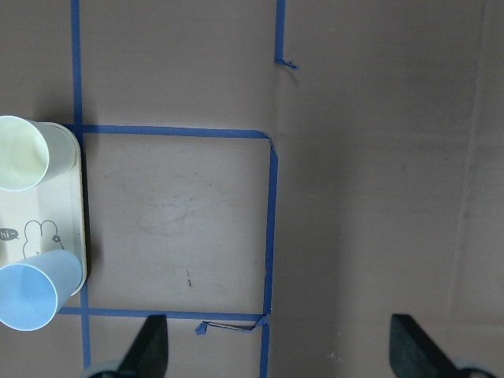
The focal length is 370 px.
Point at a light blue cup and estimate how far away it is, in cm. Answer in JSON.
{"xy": [37, 283], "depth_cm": 45.5}
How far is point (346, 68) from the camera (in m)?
0.431
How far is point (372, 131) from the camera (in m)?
0.442
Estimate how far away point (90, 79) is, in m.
0.436
